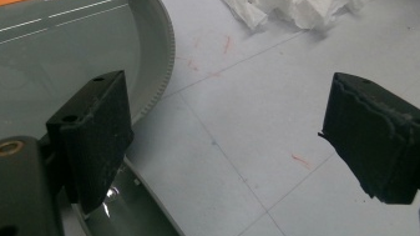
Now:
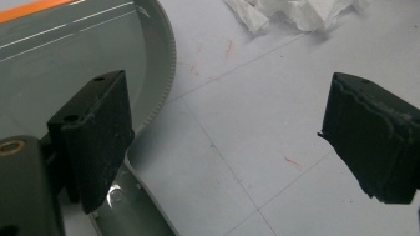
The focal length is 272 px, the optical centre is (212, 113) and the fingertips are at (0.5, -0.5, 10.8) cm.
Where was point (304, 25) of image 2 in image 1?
[302, 23]
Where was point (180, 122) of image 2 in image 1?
[178, 118]
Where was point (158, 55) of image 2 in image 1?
[154, 48]
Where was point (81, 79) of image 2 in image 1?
[68, 72]
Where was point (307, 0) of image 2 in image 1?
out of view
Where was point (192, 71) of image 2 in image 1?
[190, 66]
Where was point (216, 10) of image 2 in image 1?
[212, 7]
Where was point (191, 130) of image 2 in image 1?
[190, 126]
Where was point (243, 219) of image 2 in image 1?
[251, 222]
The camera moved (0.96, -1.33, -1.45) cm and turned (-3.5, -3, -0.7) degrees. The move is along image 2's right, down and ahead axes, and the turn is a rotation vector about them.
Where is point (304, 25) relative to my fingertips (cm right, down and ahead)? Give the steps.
Match in image 1: (302, 23)
Lens distortion: small
Without the rotation = (302, 23) rotated by (3.5, 3, 0.7) degrees = (322, 3)
Parallax in y = 3 - 25 = -22 px
Pixels from centre = 3 - 113 = -110 px
Depth = (focal length × move down - pixels from centre × move ahead) / parallax = (272 × (-1.33) - (-110) × (-1.45)) / (-22) = (-361.76 - 159.5) / (-22) = -521.26 / (-22) = 23.7 cm
Right of the camera = (x - centre x) × depth / focal length = (304 - 212) × 23.7 / 272 = 8.0 cm
Down from the camera = (y - centre y) × depth / focal length = (25 - 113) × 23.7 / 272 = -7.7 cm
From the fingertips = (right, down, depth) - fingertips = (8.0, -7.7, 23.7) - (0.5, -0.5, 10.8) = (7.5, -7.2, 12.9) cm
Between the fingers? no
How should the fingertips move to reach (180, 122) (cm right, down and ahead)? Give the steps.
Match in image 1: (178, 118)
Lens distortion: small
Without the rotation = (178, 118) rotated by (3.5, 3, 0.7) degrees = (192, 101)
Parallax in y = 101 - 122 = -21 px
Pixels from centre = 101 - 113 = -12 px
Depth = (focal length × move down - pixels from centre × move ahead) / parallax = (272 × (-1.33) - (-12) × (-1.45)) / (-21) = (-361.76 - 17.4) / (-21) = -379.16 / (-21) = 18.1 cm
Right of the camera = (x - centre x) × depth / focal length = (180 - 212) × 18.1 / 272 = -2.1 cm
Down from the camera = (y - centre y) × depth / focal length = (122 - 113) × 18.1 / 272 = 0.6 cm
From the fingertips = (right, down, depth) - fingertips = (-2.1, 0.6, 18.1) - (0.5, -0.5, 10.8) = (-2.6, 1.1, 7.3) cm
Between the fingers? no
